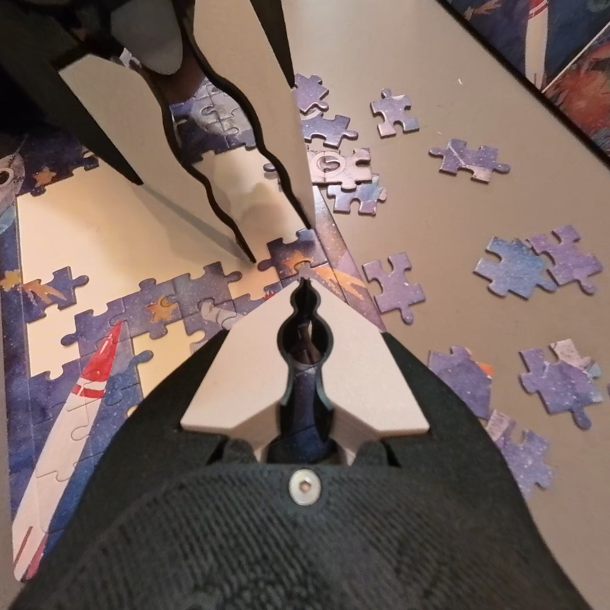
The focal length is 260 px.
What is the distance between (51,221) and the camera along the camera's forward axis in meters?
0.183

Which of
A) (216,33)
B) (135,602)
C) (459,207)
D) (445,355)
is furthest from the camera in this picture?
(459,207)

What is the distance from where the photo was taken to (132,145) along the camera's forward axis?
10.8 centimetres

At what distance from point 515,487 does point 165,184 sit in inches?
6.03

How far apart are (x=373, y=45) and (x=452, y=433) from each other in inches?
10.90

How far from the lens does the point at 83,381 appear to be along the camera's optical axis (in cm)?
15.2

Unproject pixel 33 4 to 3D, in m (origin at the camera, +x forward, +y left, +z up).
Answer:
(0.082, 0.083, 0.093)

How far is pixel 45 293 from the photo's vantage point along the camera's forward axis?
0.552 ft

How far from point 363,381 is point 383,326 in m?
0.077

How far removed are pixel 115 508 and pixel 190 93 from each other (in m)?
0.175

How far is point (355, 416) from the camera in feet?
0.219

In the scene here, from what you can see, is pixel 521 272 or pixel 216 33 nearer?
pixel 216 33

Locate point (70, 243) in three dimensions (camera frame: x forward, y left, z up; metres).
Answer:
(0.178, 0.156, 0.041)

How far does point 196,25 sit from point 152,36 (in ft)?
0.086

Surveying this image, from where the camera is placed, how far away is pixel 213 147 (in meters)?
0.191

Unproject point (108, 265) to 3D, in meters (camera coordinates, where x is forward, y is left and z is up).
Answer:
(0.172, 0.127, 0.026)

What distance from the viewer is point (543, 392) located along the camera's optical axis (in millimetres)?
133

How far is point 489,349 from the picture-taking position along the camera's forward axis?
141 millimetres

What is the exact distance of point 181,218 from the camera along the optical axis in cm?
17.7

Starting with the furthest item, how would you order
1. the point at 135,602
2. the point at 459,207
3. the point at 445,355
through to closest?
the point at 459,207, the point at 445,355, the point at 135,602

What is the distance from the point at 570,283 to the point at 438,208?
8.3 cm

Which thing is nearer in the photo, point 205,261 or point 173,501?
point 173,501

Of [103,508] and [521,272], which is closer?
[103,508]
